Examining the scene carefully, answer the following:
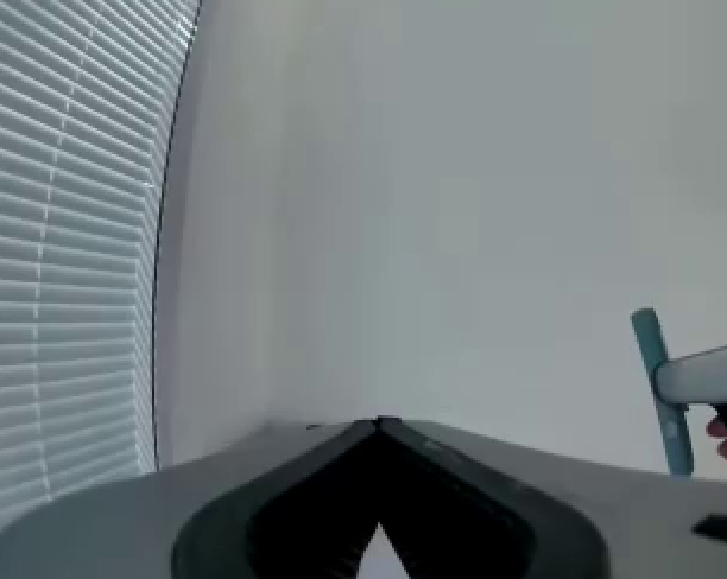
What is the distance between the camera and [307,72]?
2.389 ft

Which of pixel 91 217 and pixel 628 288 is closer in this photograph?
pixel 91 217

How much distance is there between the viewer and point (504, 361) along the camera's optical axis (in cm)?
60.4

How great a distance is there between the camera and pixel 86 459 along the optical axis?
37.3 cm

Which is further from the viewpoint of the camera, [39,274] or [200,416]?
[200,416]

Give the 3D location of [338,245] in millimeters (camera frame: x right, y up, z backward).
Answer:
(-49, 86, -694)

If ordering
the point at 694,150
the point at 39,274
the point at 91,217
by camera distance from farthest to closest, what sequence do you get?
1. the point at 694,150
2. the point at 91,217
3. the point at 39,274

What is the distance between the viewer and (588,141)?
1.850ft

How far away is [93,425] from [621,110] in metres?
0.995

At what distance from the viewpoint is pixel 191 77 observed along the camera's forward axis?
1.566ft

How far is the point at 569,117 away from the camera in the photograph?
57.3 cm

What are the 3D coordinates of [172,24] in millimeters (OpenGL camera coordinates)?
(-314, 423, -449)

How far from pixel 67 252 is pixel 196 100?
0.307 meters

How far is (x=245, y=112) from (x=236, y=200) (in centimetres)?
17.9

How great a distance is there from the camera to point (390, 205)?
667mm

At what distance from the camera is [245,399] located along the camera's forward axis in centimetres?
65.6

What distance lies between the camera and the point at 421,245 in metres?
0.648

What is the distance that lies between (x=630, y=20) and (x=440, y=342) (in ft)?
2.606

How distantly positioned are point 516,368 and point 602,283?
0.212 metres

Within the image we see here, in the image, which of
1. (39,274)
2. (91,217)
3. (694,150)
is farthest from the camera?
(694,150)

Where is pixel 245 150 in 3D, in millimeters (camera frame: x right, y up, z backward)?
(-225, 262, -630)

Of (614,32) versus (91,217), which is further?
(614,32)

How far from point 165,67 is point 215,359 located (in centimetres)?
48.2
